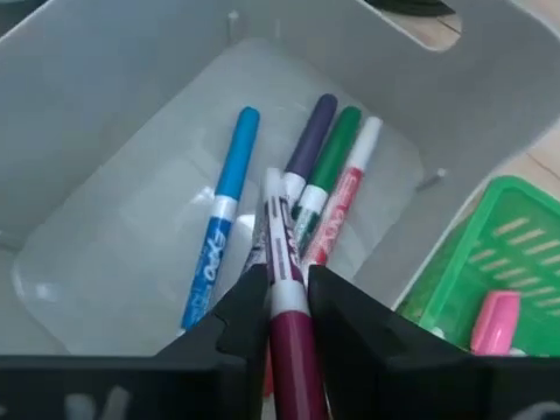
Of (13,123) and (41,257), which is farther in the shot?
(41,257)

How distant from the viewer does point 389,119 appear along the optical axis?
0.19m

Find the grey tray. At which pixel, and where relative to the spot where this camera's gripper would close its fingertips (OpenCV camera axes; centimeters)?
(53,139), offset (-8.8, -4.6, 2.6)

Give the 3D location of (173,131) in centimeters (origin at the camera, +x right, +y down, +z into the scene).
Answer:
(-5.2, -3.8, 18.0)

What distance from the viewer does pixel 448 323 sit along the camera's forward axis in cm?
16.6

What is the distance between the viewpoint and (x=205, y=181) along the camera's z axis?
176 millimetres

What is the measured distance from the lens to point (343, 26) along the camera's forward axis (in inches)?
6.59

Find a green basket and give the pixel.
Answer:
(531, 274)

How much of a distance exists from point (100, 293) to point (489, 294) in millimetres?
166

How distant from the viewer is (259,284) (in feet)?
0.30

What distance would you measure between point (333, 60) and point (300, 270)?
118 millimetres

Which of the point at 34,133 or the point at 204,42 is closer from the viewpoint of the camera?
the point at 34,133

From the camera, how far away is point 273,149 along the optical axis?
184 mm

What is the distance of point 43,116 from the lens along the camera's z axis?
0.413 ft

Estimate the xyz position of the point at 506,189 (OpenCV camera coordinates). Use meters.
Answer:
(0.076, -0.007, 0.133)

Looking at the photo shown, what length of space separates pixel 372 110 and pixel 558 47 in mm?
79

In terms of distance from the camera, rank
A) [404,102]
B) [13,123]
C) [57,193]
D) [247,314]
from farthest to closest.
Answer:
[404,102] → [57,193] → [13,123] → [247,314]

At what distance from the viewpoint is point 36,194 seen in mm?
146

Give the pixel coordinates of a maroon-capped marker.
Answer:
[288,306]

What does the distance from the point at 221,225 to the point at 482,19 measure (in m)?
0.12
